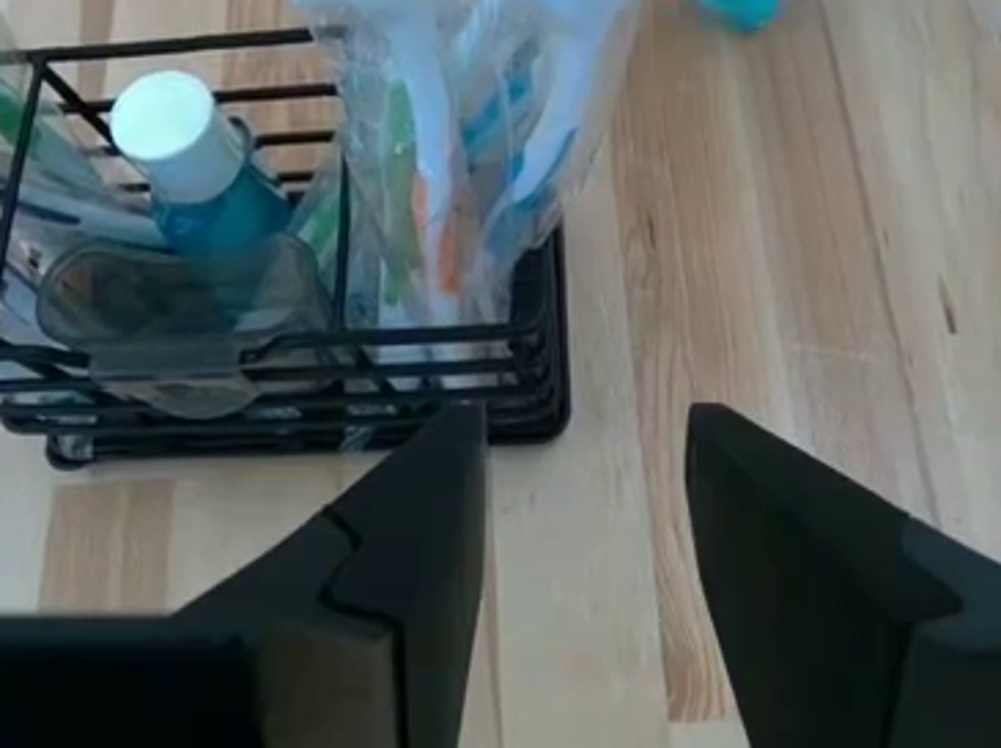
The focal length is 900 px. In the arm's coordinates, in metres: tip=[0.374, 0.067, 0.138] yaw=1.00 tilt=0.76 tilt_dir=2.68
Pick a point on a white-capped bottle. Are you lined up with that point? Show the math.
White-capped bottle: pixel (187, 160)
Spot straight below the gripper: (594, 558)
Gap right in the picture ≈ -0.083 m
Gap up in the picture ≈ 0.074 m
Picture right, in the arm's axes = (cos(yaw), sin(yaw)) = (cos(1.00), sin(1.00)) = (0.540, 0.841)
Picture up, in the arm's axes = (-sin(yaw), cos(yaw)) = (-0.841, 0.540)
Move = gap right × picture right + gap up × picture up = -0.083 × (0.540, 0.841) + 0.074 × (-0.841, 0.540) = (-0.107, -0.030) m
Target = tip + move = (0.374, 0.067) + (-0.107, -0.030) = (0.267, 0.037) m
Length of the move = √((-0.107)² + (-0.030)²) = 0.111 m
Lined up (within 0.02 m)? 0.111 ≥ 0.02, so no
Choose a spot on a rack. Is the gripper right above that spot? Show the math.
Rack: pixel (525, 382)
Spot straight below the gripper: (594, 558)
Gap right in the picture ≈ -0.015 m
Gap up in the picture ≈ 0.036 m
Picture right, in the arm's axes = (cos(yaw), sin(yaw)) = (cos(1.00), sin(1.00)) = (0.540, 0.841)
Picture up, in the arm's axes = (-sin(yaw), cos(yaw)) = (-0.841, 0.540)
Move = gap right × picture right + gap up × picture up = -0.015 × (0.540, 0.841) + 0.036 × (-0.841, 0.540) = (-0.038, 0.007) m
Target = tip + move = (0.374, 0.067) + (-0.038, 0.007) = (0.336, 0.074) m
Length of the move = √((-0.038)² + 0.007²) = 0.039 m
Lined up (within 0.02 m)? 0.039 ≥ 0.02, so no
